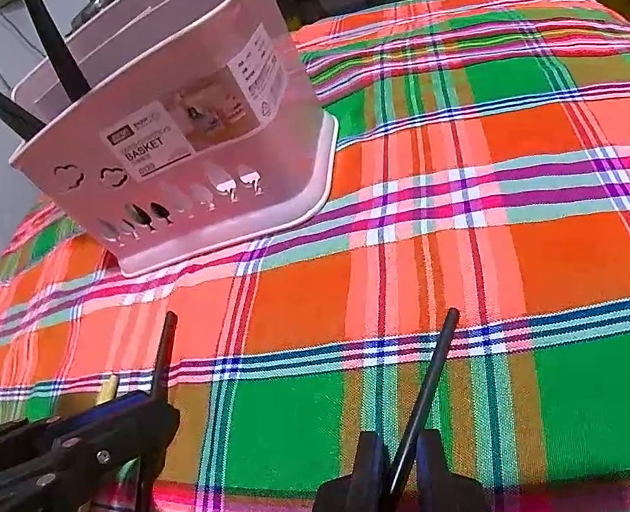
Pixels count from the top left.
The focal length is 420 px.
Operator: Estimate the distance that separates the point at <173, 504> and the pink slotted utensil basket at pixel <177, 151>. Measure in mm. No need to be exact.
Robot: About 147 mm
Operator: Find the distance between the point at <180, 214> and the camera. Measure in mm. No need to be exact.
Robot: About 217 mm
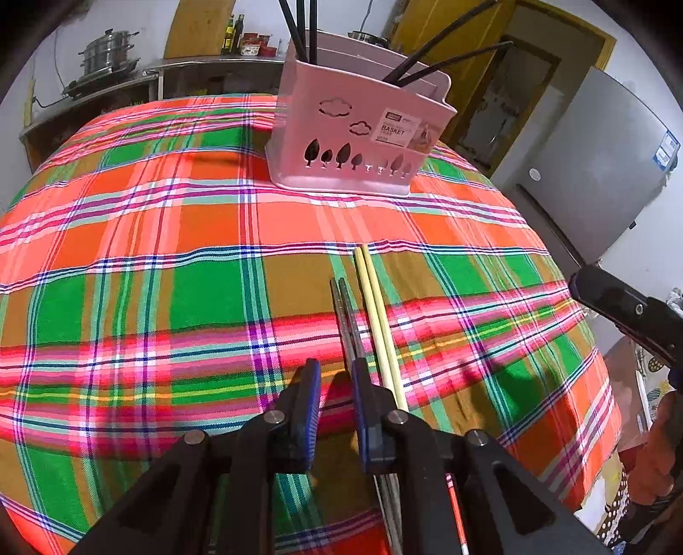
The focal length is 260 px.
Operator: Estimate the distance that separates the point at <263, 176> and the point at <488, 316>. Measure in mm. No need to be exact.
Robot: About 224 mm
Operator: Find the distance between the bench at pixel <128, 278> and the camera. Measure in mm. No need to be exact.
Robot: About 120 mm
